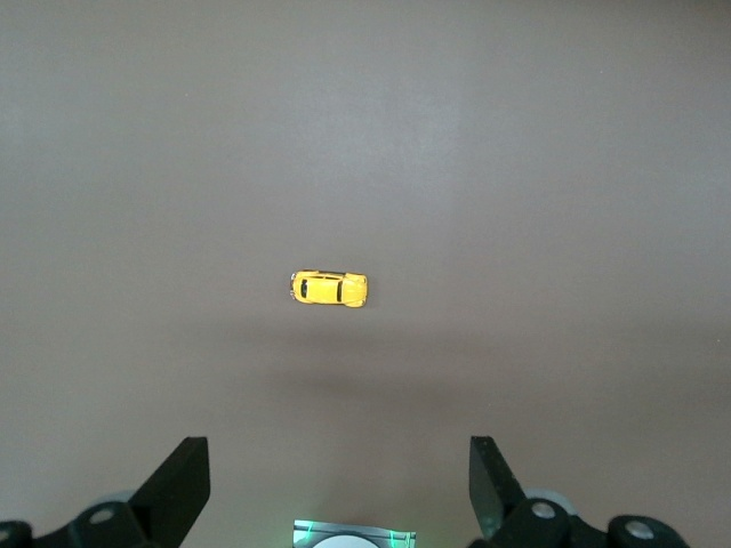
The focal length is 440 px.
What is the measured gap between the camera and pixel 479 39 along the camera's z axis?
1.932 ft

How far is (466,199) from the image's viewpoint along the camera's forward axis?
62.3 cm

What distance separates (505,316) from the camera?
2.123 feet

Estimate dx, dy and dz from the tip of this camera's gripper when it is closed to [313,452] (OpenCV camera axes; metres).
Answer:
(-0.076, 0.208, 0.523)

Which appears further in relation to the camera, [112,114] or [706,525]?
[706,525]

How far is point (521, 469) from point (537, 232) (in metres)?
0.37

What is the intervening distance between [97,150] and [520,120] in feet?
1.95

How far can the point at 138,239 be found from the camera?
642mm

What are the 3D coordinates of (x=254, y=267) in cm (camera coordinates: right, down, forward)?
(-16.7, -1.7, 64.5)

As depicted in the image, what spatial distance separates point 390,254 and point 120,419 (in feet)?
1.62

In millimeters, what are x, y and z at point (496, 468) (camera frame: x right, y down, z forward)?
(36, 54, 126)

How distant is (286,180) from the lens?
2.051 feet

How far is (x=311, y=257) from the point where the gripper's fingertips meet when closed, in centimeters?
49.1

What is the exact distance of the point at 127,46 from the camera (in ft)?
1.97

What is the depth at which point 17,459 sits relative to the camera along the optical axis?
0.70 m

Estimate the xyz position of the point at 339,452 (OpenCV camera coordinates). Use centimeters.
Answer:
(-4.5, 27.0, 68.6)

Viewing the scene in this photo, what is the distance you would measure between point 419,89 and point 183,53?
327mm

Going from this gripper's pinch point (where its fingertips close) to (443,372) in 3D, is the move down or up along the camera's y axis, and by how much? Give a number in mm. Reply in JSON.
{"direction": "down", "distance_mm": 78}

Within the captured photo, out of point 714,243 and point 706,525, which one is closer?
point 714,243

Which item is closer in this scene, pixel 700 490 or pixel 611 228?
pixel 611 228

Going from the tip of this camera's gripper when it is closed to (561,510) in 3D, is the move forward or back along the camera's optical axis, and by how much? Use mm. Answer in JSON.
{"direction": "back", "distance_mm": 60}

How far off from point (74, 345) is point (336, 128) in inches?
20.16

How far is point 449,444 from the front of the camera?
0.68m

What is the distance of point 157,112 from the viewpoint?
61.4cm

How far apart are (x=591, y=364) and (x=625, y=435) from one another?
128 mm
